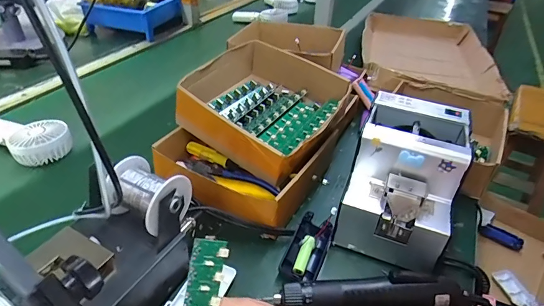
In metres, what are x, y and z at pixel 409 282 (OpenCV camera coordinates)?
(0.148, 0.140, 0.397)

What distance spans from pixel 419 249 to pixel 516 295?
0.556 metres

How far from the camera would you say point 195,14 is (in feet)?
3.697

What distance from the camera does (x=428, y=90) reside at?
730 mm

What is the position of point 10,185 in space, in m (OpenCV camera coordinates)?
(-0.404, 0.050, 0.570)

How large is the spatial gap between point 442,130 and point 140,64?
3.353 feet

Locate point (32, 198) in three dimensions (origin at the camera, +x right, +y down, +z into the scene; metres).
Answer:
(-0.376, 0.072, 0.580)

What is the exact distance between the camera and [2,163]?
57.9 centimetres

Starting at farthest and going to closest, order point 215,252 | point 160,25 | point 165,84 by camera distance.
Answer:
point 165,84 → point 160,25 → point 215,252

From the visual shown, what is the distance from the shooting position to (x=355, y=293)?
1.281 ft

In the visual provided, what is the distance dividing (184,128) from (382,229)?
312 mm

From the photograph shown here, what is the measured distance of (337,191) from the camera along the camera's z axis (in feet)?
1.858

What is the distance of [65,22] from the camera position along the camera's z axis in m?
1.016

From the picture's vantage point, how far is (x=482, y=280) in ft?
2.692

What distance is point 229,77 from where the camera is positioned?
630 mm

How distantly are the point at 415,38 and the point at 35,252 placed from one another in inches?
44.79

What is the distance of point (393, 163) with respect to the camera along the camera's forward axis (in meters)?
0.442

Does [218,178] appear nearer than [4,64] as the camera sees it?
Yes

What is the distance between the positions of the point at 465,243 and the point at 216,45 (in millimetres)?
987

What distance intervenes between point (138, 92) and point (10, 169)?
30.29 inches

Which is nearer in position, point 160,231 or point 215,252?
point 215,252

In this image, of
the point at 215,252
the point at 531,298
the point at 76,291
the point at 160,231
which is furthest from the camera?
the point at 531,298

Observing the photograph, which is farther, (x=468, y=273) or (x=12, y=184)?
(x=12, y=184)
